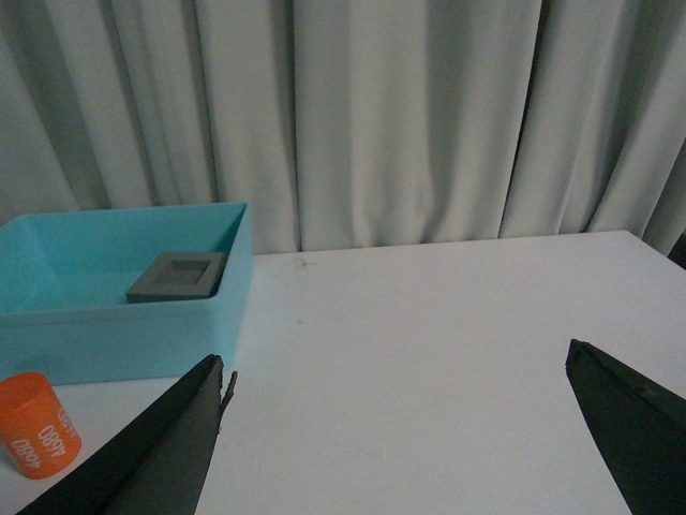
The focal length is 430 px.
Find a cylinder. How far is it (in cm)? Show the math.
Position in the image: (35, 424)
Edges: (6, 379), (58, 471)
Size in pixels = √((58 − 6)² + (471 − 379)²) = 106 px
Actual size ≈ 9.2 cm
Depth = focal length × actual size / size in pixels = 430 × 9.2 / 106 = 37.3 cm
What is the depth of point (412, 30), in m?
0.532
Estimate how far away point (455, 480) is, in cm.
35.4
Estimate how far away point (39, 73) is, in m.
0.530
